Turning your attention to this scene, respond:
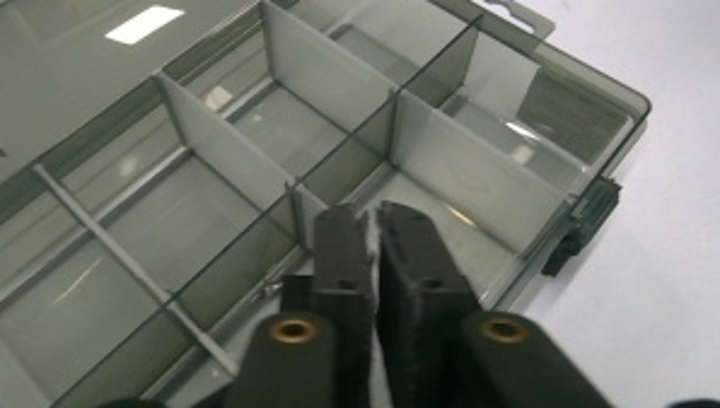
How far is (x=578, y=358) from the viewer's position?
171mm

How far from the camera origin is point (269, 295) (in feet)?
0.562

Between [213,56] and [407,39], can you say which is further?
[407,39]

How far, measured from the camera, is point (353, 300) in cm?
7.6

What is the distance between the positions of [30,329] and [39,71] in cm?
11.3

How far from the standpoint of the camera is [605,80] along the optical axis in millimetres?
176

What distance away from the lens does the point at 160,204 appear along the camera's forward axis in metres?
0.187

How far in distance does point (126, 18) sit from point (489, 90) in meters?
0.161

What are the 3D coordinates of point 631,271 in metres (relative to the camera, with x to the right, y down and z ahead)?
(0.093, 0.023, 0.187)

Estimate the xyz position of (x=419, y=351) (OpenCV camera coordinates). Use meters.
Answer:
(0.008, 0.021, 0.077)

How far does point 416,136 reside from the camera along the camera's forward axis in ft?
0.585

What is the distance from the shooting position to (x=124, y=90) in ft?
0.689

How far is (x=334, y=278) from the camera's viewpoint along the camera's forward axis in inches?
3.09

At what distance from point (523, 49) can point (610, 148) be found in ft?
0.160

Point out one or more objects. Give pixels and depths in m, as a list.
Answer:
- box lid (146, 25): 0.228 m

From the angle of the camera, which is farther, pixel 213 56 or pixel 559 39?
pixel 559 39

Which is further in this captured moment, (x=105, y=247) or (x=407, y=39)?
(x=407, y=39)

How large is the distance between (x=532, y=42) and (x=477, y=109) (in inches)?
1.47
